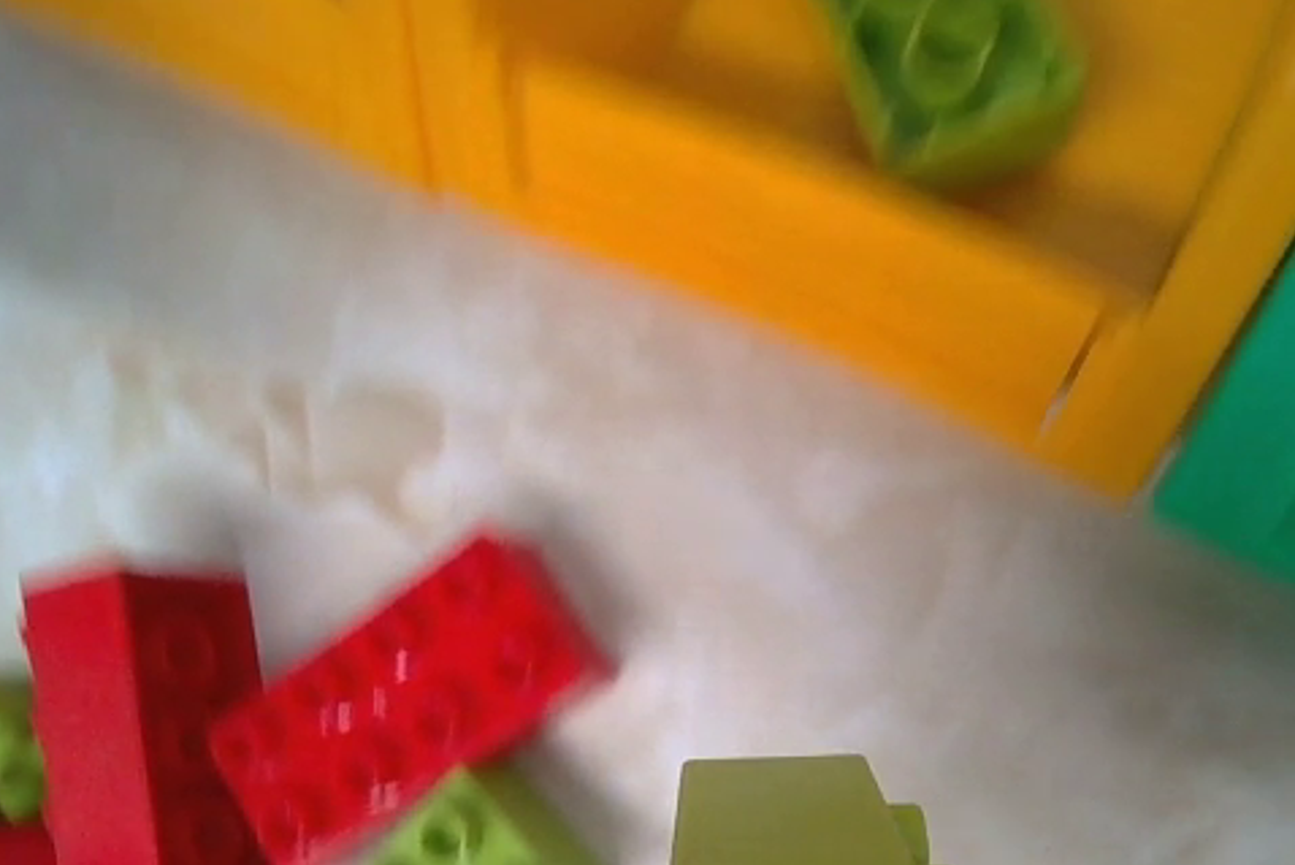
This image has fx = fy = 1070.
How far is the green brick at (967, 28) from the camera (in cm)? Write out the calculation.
Actual size ~ 3.2 cm
Endpoints: (843, 74), (1044, 1)
Apparent size = sqrt((1044 - 843)**2 + (74 - 1)**2) = 214 px
Distance = focal length * actual size / apparent size = 1070 * 3.2 / 214 = 16.0 cm
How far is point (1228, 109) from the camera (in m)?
0.178
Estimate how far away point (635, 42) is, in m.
0.181
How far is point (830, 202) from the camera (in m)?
0.145
